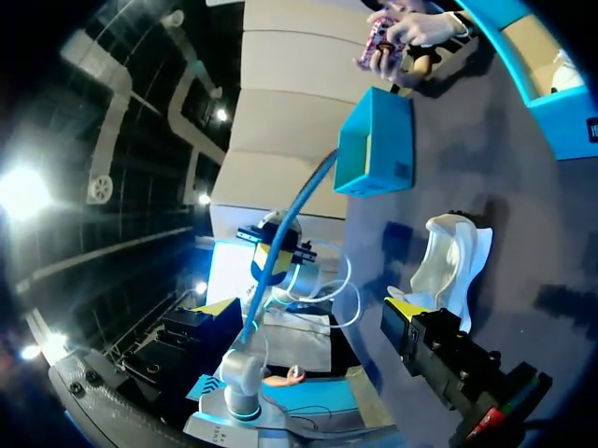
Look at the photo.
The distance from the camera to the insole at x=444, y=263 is 1.0 ft.
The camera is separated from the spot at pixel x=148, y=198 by 10.6 ft.
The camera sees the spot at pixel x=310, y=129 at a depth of 6.8 ft.
